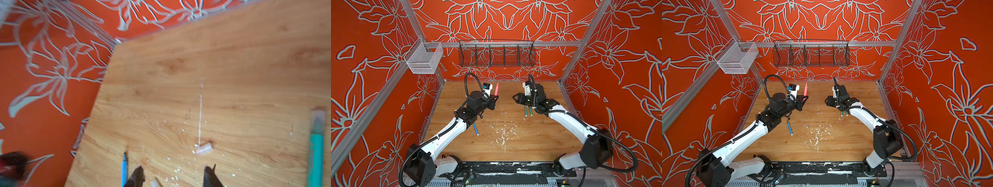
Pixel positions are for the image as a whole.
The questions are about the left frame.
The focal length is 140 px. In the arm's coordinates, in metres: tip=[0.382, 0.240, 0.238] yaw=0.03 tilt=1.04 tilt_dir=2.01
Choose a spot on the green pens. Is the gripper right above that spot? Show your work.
Green pens: pixel (315, 168)
Spot straight below the gripper: (236, 168)
Error right in the picture ≈ 0.109 m
Error up in the picture ≈ 0.000 m
Picture right, in the arm's axes = (cos(yaw), sin(yaw)) = (cos(0.03), sin(0.03)) = (1.000, 0.030)
Picture up, in the arm's axes = (-sin(yaw), cos(yaw)) = (-0.030, 1.000)
Move = error right · picture right + error up · picture up = 0.109 · (1.000, 0.030) + 0.000 · (-0.030, 1.000) = (0.109, 0.003) m
Goal = tip + move = (0.382, 0.240) + (0.109, 0.003) = (0.491, 0.243) m
Distance to move = √(0.109² + 0.003²) = 0.109 m
Lined up (within 0.02 m)? 0.109 ≥ 0.02, so no
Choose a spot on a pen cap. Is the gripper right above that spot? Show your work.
Pen cap: pixel (204, 148)
Spot straight below the gripper: (236, 168)
Error right in the picture ≈ -0.057 m
Error up in the picture ≈ 0.037 m
Picture right, in the arm's axes = (cos(yaw), sin(yaw)) = (cos(0.03), sin(0.03)) = (1.000, 0.030)
Picture up, in the arm's axes = (-sin(yaw), cos(yaw)) = (-0.030, 1.000)
Move = error right · picture right + error up · picture up = -0.057 · (1.000, 0.030) + 0.037 · (-0.030, 1.000) = (-0.058, 0.035) m
Goal = tip + move = (0.382, 0.240) + (-0.058, 0.035) = (0.324, 0.275) m
Distance to move = √((-0.058)² + 0.035²) = 0.068 m
Lined up (within 0.02 m)? 0.068 ≥ 0.02, so no
